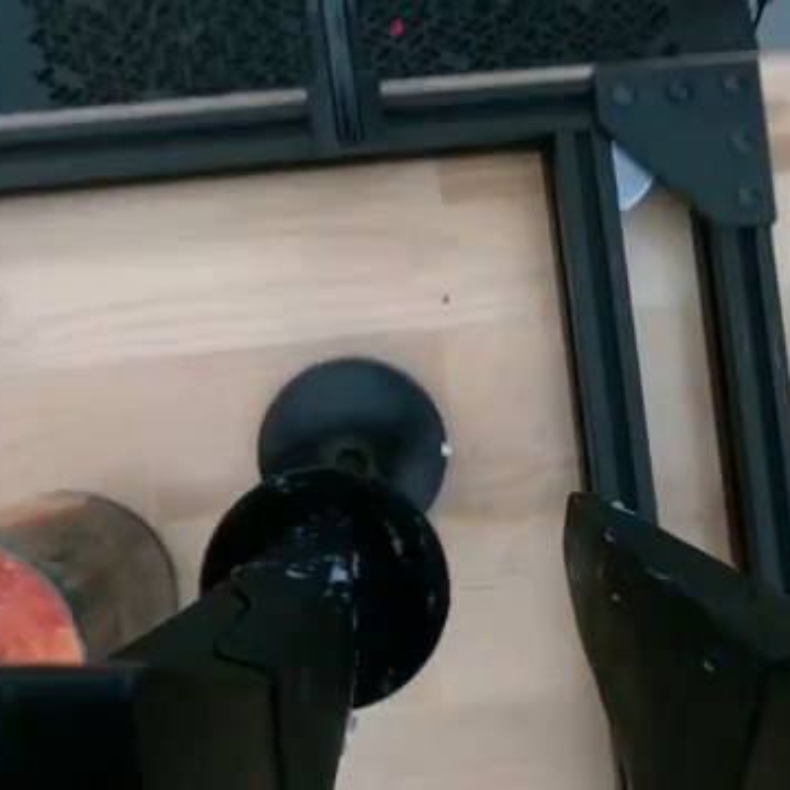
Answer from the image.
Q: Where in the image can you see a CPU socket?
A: I can't tell, because I don't see any CPU socket.
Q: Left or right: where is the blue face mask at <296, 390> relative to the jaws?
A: This photo doesn't show any blue face mask.
